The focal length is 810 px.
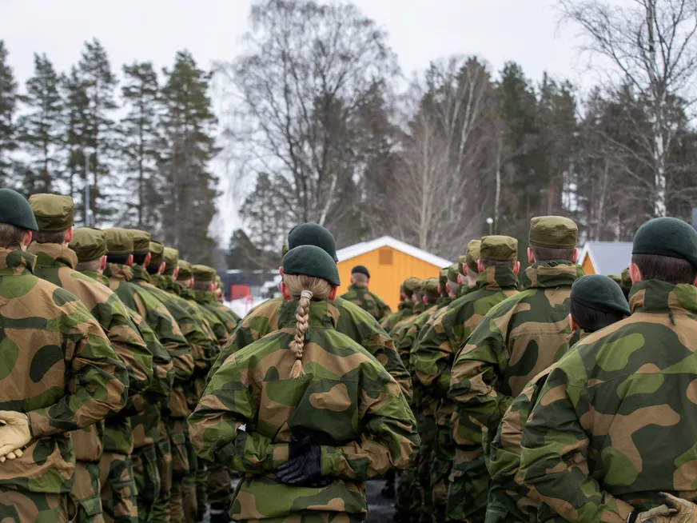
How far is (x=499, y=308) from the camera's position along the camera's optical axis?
5330 millimetres

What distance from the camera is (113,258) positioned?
664 centimetres

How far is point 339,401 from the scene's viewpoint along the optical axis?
3.66 m

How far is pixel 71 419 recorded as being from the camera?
12.9 feet

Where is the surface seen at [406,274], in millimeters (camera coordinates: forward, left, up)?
(24378, -1736, -395)

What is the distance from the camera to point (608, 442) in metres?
3.09

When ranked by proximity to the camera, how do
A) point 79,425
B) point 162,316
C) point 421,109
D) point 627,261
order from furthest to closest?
1. point 421,109
2. point 627,261
3. point 162,316
4. point 79,425

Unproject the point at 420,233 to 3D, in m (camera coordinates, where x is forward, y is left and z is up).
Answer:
(38.79, -3.45, 1.31)

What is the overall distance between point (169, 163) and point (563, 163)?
2201 centimetres

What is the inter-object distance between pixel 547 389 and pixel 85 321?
230cm

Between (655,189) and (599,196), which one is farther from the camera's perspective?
(599,196)

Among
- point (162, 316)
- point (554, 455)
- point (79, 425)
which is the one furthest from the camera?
point (162, 316)

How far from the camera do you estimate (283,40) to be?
1231 inches

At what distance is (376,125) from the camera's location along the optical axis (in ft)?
116

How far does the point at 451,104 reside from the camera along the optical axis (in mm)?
40239

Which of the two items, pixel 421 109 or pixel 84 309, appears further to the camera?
pixel 421 109

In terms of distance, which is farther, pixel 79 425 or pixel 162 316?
pixel 162 316

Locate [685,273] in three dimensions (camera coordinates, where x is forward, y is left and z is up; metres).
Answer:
(3.18, -1.31, -0.05)

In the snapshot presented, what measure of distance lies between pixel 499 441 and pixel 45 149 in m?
42.1

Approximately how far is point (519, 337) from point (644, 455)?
2.22m

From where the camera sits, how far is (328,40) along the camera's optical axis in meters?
31.6

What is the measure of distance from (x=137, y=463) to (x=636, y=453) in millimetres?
4523

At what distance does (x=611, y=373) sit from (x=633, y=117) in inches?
844
